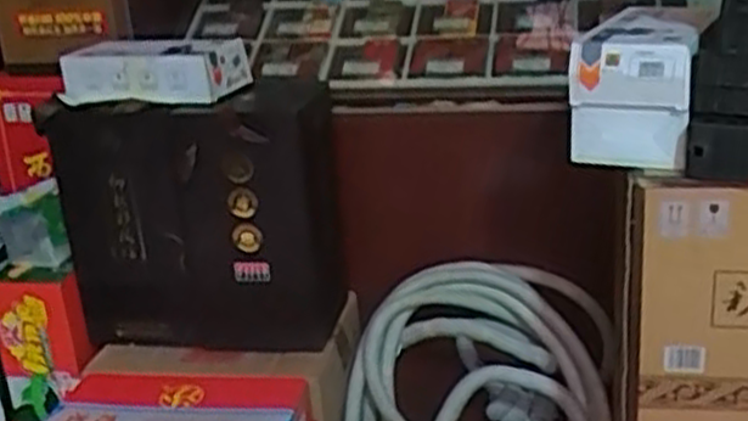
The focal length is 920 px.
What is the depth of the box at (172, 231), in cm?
130.3
